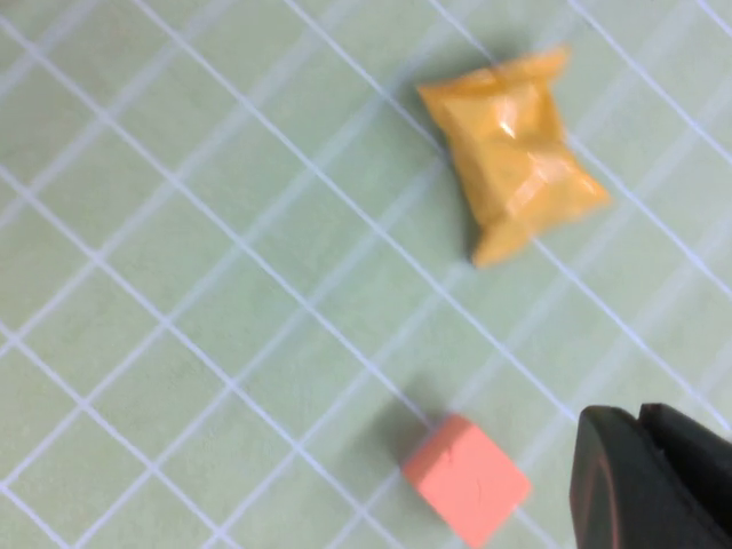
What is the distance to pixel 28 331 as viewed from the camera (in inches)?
11.68

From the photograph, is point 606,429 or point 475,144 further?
point 475,144

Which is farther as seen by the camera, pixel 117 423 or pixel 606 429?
pixel 117 423

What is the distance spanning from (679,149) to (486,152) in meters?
0.108

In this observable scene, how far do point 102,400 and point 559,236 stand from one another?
216 millimetres

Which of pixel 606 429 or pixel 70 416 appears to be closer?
pixel 606 429

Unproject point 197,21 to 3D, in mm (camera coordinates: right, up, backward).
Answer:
(-74, 118, -313)

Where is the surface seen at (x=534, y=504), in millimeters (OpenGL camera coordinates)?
(77, -99, -309)

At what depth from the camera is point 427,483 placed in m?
0.273

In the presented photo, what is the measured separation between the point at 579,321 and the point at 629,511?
249 millimetres

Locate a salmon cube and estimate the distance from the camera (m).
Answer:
(464, 478), 0.274 m

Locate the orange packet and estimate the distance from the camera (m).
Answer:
[508, 149], 0.289 m

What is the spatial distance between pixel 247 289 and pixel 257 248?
0.062 ft

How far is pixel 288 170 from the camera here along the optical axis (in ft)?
1.019

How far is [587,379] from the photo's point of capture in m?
0.317

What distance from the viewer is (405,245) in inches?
12.35

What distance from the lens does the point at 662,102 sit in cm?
33.0

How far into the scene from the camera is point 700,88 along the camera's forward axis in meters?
0.333

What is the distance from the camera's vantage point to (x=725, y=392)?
0.323 metres
